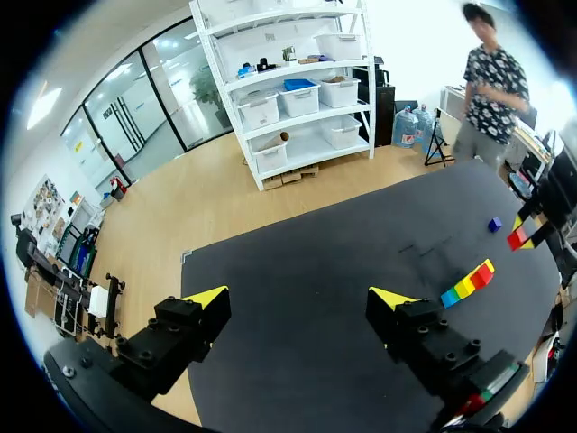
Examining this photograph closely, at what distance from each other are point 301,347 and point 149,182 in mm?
3213

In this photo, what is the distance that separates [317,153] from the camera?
1596mm

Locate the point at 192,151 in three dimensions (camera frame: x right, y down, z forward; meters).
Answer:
(-1.666, -1.106, 2.552)

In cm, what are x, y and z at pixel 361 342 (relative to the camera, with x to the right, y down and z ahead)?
(11.5, 21.6, 27.3)

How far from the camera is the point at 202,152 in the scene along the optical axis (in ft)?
7.93

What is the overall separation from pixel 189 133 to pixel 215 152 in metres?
0.70

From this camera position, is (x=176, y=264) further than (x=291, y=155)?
No

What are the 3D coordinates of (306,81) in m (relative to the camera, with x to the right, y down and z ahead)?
(0.079, -1.101, 1.211)

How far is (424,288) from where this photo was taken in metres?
0.30

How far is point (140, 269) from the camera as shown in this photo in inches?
51.77

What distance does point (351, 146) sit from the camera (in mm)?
1599

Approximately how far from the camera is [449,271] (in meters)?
0.31

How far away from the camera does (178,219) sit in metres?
1.63

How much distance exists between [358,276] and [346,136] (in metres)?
1.46

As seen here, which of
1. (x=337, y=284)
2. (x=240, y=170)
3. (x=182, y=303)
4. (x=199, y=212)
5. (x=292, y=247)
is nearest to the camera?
(x=182, y=303)

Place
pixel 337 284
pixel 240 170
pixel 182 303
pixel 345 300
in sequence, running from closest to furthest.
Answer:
pixel 182 303 → pixel 345 300 → pixel 337 284 → pixel 240 170

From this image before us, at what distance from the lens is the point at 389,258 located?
36.4 centimetres

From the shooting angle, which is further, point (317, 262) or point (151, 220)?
point (151, 220)

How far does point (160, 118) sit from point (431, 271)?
11.121 ft

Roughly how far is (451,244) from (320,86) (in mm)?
1293

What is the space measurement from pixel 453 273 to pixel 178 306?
1.539 feet

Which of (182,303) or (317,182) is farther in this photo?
(317,182)

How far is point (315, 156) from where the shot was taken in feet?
5.17
